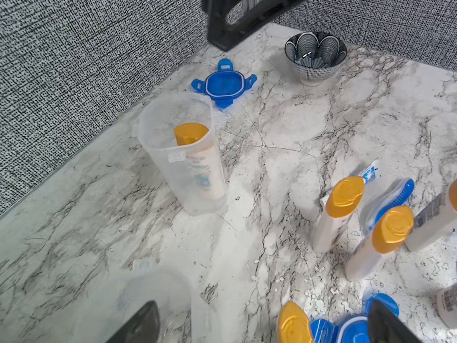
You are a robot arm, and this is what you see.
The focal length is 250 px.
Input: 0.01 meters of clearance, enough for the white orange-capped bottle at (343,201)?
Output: no
